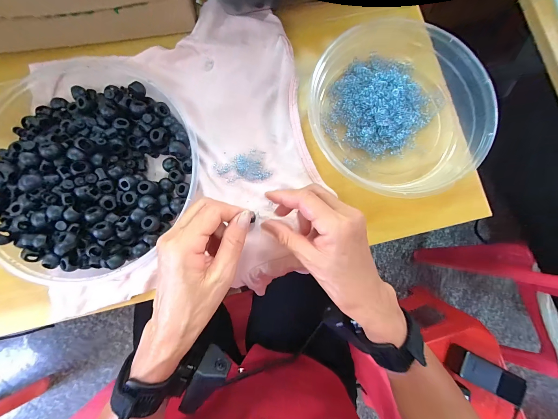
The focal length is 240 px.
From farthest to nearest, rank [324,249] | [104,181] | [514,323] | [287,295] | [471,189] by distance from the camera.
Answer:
[514,323] > [287,295] > [471,189] > [104,181] > [324,249]

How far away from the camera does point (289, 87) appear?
0.297 m

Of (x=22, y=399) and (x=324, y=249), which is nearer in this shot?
(x=324, y=249)

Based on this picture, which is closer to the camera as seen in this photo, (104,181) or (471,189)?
(104,181)

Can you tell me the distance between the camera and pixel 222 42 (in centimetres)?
30.4

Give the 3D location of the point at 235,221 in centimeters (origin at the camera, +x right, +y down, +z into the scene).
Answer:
(-3.9, 1.1, 21.5)

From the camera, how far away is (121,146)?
0.269 meters

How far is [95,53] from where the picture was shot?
31.2 centimetres

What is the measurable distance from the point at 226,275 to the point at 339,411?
0.892ft

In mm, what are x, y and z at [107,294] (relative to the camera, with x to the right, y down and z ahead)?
(-190, 95, 265)

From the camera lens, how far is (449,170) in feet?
0.877

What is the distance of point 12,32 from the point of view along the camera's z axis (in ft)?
0.941

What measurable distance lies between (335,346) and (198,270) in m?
0.302

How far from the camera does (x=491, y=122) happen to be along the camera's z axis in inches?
10.19

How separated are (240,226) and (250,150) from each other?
0.369ft

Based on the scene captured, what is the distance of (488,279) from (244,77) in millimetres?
990

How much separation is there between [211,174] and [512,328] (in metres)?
1.045

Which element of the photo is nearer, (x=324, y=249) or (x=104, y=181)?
(x=324, y=249)

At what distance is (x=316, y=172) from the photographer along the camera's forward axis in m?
0.286

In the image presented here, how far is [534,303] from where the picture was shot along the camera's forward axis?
1.639 feet

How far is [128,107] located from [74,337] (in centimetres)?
85.2

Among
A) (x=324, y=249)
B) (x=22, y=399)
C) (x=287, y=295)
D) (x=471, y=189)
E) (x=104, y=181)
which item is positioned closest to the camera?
(x=324, y=249)

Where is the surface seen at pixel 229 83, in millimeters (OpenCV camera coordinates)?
(-63, -159, 302)
